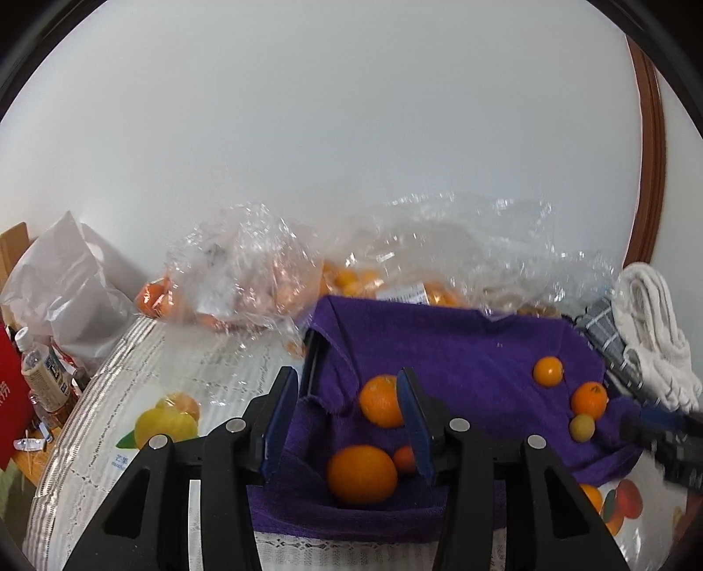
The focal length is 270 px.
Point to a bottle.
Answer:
(42,378)

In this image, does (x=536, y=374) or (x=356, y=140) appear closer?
(x=536, y=374)

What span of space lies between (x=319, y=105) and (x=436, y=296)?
0.274 m

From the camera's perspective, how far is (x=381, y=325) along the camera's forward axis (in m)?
0.269

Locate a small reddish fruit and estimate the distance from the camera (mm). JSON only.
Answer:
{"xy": [404, 458], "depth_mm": 142}

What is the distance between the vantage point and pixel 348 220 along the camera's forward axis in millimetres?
330

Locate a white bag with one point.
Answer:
(70, 281)

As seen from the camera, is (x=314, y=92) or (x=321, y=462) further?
(x=314, y=92)

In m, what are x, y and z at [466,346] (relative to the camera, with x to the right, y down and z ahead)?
(0.128, 0.045, 0.268)

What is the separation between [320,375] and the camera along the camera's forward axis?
19.8cm

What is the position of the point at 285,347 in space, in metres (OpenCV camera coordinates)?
(-0.059, 0.040, 0.251)

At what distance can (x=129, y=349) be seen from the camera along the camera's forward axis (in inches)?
8.39

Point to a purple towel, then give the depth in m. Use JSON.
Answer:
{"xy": [440, 346], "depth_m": 0.267}

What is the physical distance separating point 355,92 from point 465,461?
36.6cm

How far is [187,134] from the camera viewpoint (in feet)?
0.875

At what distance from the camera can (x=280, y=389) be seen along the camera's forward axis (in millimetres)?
94

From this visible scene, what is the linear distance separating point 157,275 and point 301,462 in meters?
0.403

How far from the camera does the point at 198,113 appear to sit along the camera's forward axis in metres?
0.254

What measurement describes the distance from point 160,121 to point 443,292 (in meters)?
0.452

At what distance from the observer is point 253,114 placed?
0.266m
